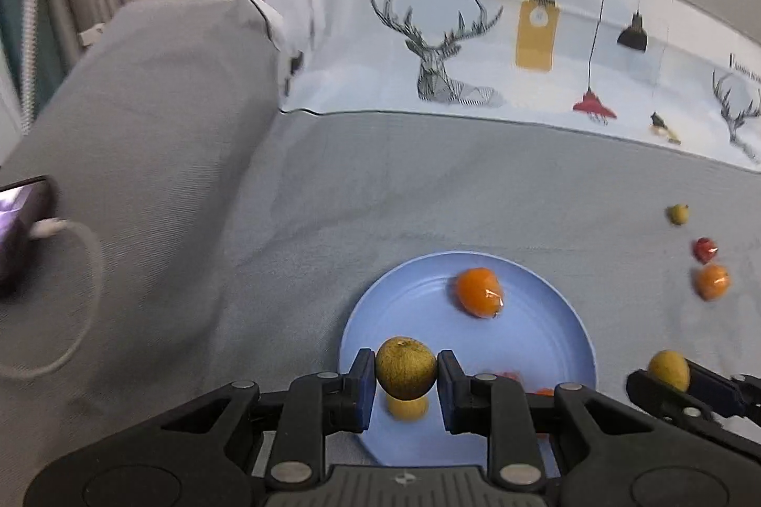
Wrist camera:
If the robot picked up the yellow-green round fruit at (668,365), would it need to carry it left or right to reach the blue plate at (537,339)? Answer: left
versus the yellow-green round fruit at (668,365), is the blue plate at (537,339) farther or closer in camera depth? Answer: farther
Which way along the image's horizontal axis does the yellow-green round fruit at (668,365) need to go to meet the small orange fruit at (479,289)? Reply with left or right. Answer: left
